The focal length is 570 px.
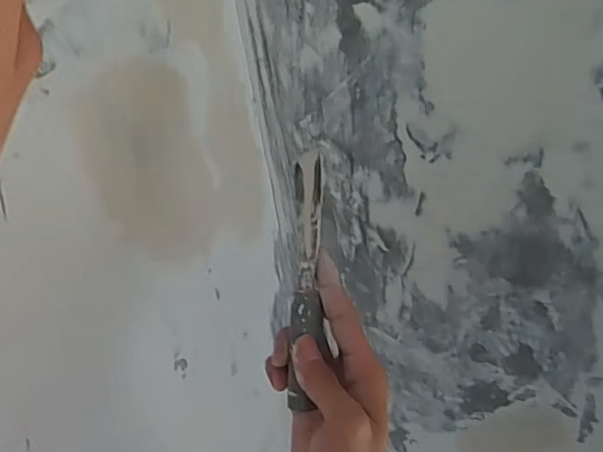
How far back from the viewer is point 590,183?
36.5 cm

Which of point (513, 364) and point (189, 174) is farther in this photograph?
point (513, 364)

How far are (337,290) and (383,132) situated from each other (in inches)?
5.61

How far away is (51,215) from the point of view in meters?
0.357

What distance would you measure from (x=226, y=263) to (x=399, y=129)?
0.195 m

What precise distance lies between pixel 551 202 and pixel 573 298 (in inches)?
3.58

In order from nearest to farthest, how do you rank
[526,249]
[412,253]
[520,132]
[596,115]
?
[596,115] < [520,132] < [526,249] < [412,253]

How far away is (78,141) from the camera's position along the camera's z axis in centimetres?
36.1

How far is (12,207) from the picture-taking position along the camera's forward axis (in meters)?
0.336

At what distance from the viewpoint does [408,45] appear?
38.3 cm

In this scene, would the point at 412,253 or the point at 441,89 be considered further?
the point at 412,253

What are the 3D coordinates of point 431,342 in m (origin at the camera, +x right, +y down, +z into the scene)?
(0.129, 0.116, 0.548)

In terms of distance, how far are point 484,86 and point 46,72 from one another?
0.266 m

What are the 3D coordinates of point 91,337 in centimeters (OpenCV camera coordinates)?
(-14.5, 7.8, 40.8)

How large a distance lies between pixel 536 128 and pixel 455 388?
31.1cm

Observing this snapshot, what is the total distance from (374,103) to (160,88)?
0.153 meters

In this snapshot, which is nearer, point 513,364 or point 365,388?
point 365,388

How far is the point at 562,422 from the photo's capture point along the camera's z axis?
0.515 metres

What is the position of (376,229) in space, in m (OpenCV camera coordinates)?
(0.068, 0.003, 0.502)

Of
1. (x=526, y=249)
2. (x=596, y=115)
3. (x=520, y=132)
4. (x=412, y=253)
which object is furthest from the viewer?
(x=412, y=253)

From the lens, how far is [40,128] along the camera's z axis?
0.338 meters

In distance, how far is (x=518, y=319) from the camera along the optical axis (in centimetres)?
47.0

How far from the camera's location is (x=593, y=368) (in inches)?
17.91
